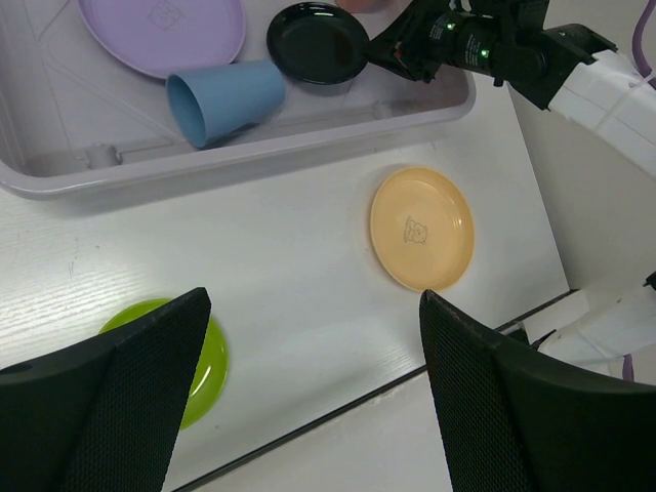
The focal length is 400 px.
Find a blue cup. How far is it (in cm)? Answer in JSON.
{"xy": [217, 99], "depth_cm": 45.6}
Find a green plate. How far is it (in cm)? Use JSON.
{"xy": [210, 374], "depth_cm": 48.1}
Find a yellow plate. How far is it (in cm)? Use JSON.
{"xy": [422, 224], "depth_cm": 64.9}
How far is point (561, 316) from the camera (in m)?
0.76
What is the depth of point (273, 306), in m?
0.53
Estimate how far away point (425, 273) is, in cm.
63.7
